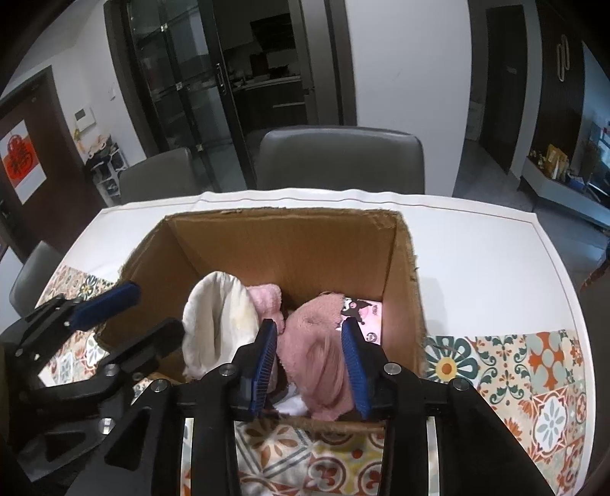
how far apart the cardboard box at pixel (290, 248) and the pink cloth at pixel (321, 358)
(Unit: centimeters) 9.8 centimeters.
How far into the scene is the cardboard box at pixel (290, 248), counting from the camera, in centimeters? 20.9 centimeters.
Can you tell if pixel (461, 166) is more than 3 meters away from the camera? No.
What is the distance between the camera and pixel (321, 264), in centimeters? 21.8 centimeters.
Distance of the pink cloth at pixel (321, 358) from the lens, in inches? 6.8 inches.
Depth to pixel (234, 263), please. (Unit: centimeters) 24.1 centimeters.
